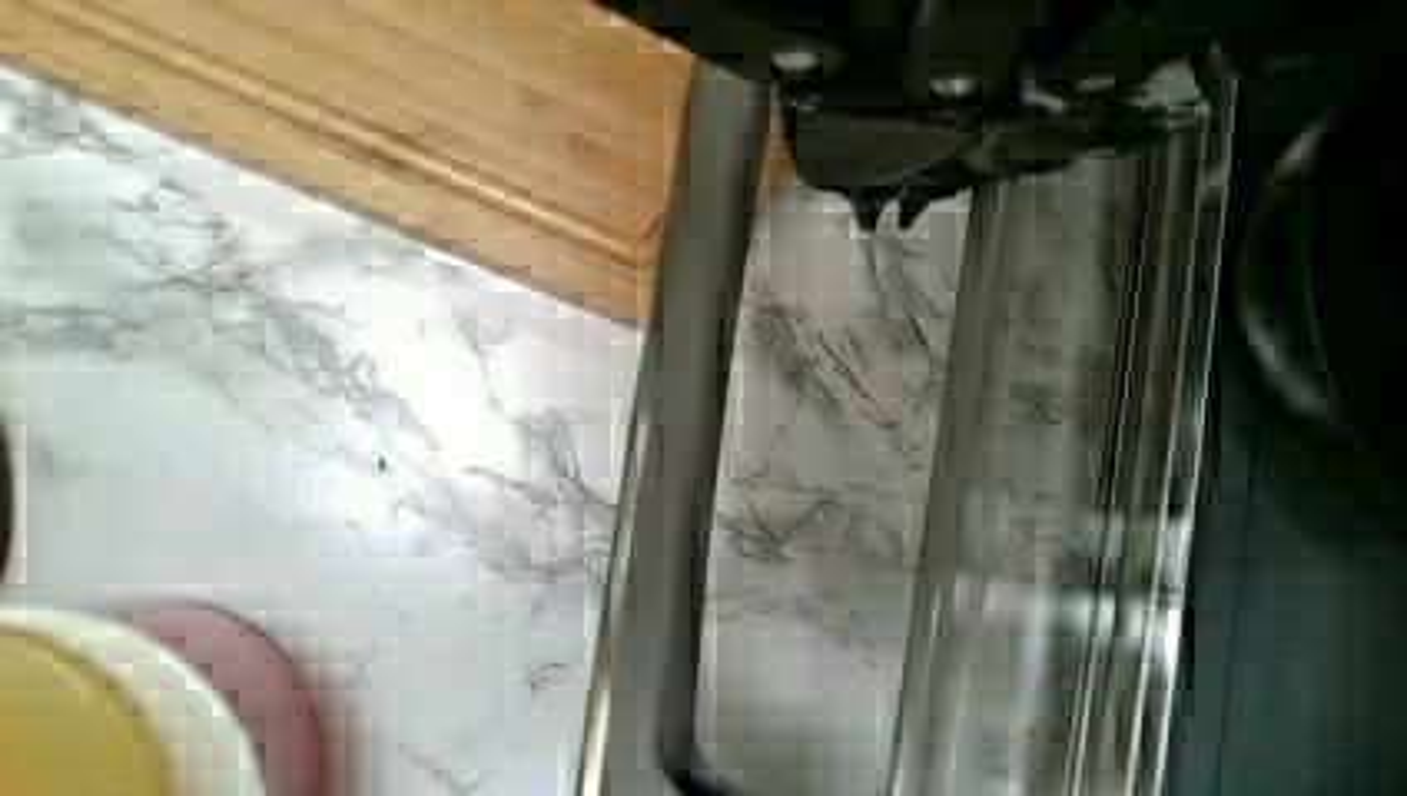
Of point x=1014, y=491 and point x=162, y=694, point x=162, y=694 is higher.
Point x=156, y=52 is 19 mm above the counter.
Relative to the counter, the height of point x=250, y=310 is 0 mm.
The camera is 332 mm above the counter.
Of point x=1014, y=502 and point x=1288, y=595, point x=1288, y=595 is higher.
